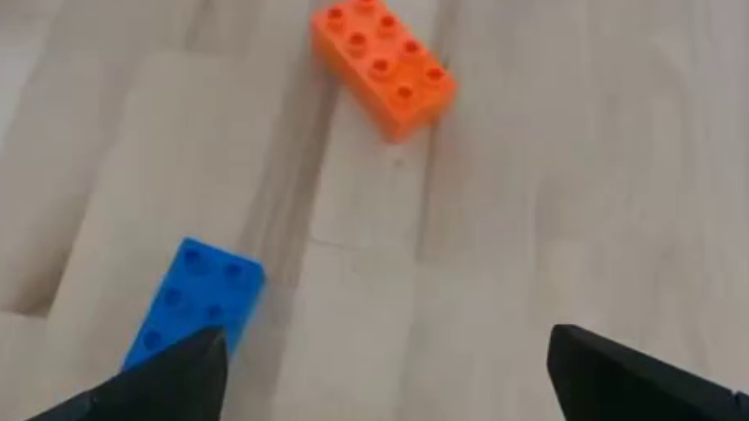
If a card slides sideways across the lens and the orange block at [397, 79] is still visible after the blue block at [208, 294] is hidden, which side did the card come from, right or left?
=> left
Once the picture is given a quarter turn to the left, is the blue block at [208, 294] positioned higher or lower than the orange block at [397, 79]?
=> lower
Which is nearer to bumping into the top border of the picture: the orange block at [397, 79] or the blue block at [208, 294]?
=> the orange block
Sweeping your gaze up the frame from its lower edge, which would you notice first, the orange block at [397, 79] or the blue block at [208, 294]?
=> the blue block
